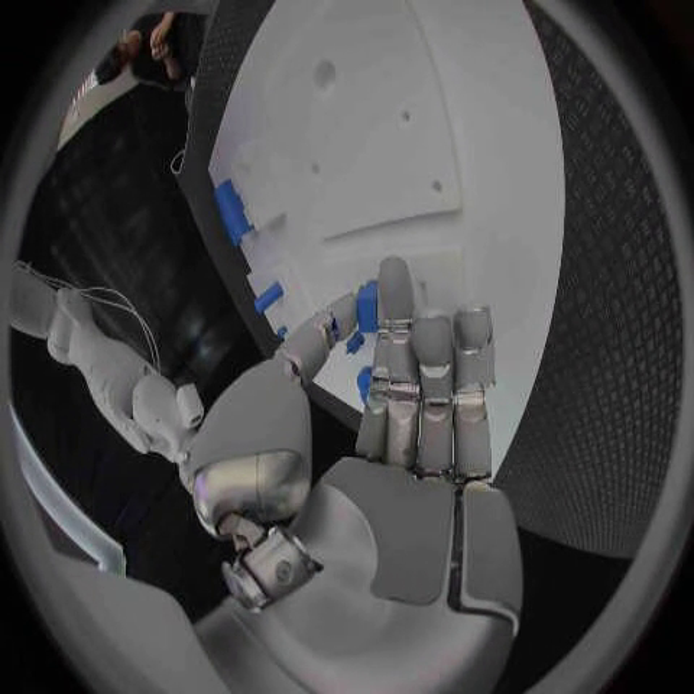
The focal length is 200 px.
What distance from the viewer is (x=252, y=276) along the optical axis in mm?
284

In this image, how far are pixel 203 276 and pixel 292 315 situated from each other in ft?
1.65

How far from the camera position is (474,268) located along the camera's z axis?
8.7cm

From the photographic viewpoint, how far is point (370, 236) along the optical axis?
12.0 cm

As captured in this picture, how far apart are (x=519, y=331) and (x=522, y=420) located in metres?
0.07

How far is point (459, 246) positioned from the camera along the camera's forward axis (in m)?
0.09

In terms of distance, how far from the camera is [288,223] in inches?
6.55

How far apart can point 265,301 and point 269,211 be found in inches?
3.31

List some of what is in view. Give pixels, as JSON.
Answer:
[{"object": "board", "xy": [435, 132]}]

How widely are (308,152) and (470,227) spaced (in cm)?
10.8

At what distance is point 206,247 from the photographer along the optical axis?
1.605 feet

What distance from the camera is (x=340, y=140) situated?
87mm

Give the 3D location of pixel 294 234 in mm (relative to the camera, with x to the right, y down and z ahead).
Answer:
(-54, -85, 170)

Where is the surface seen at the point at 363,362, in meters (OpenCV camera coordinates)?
(0.013, 0.013, 0.213)

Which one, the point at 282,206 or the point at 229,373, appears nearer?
the point at 282,206

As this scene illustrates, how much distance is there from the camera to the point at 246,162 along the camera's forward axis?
0.411 feet

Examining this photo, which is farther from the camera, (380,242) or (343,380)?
(343,380)

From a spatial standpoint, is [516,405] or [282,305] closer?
[516,405]
